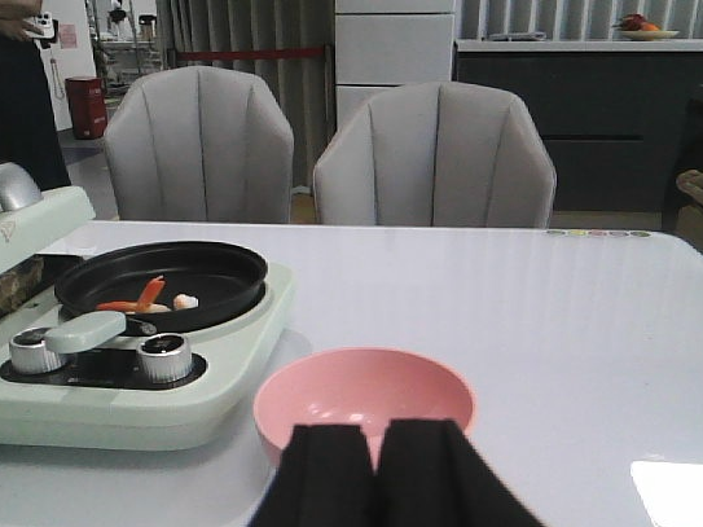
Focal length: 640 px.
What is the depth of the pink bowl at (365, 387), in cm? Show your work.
Physical span ~ 13.0 cm
Edges: (254, 407), (474, 405)
Span in the image = sqrt((474 - 254)**2 + (407 - 405)**2) = 220 px
Distance = focal length * physical span / span in the image = 640 * 13.0 / 220 = 37.8 cm
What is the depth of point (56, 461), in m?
0.42
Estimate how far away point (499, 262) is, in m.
0.77
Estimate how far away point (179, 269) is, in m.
0.58
